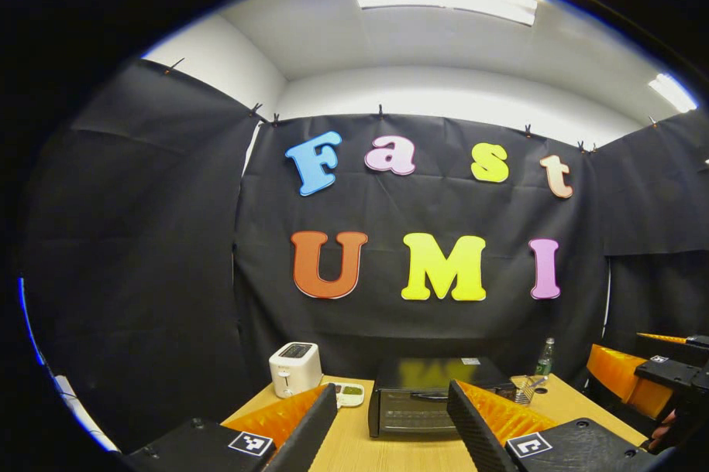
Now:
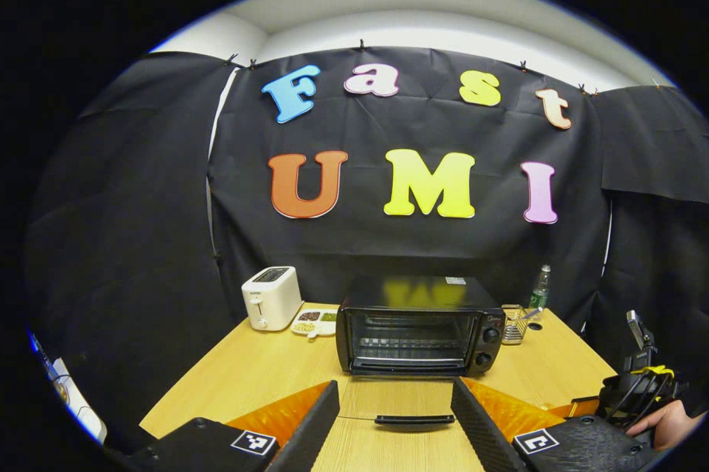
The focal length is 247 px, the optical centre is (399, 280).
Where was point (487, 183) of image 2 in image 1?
[497, 265]
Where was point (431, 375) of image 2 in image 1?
[450, 439]
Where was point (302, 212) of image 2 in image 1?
[323, 292]
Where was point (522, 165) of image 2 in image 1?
[530, 244]
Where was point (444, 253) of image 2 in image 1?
[456, 334]
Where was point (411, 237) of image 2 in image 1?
[426, 320]
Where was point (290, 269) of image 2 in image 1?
[313, 346]
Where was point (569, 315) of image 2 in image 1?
[572, 376]
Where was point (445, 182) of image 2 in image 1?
[459, 267]
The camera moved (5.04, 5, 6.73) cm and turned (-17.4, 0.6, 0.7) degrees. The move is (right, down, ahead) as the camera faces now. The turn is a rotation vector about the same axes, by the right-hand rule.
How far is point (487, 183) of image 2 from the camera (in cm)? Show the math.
Same point in image 1: (497, 265)
Lens distortion: too large to triangulate
Depth ≈ 82.2 cm
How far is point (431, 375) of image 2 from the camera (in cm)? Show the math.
Same point in image 1: (450, 439)
Lens distortion: too large to triangulate
Depth ≈ 47.4 cm
